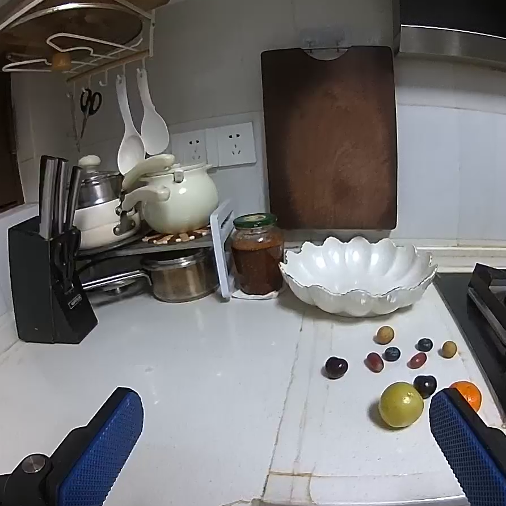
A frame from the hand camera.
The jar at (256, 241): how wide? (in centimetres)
Around 9cm, I'd say.
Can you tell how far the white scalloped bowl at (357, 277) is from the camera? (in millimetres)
The depth is 700mm.
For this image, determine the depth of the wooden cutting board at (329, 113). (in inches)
25in or so.
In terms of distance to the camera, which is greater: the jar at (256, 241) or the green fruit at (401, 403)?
The jar lies farther out.
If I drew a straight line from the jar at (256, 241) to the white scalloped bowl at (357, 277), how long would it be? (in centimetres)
Roughly 22cm.
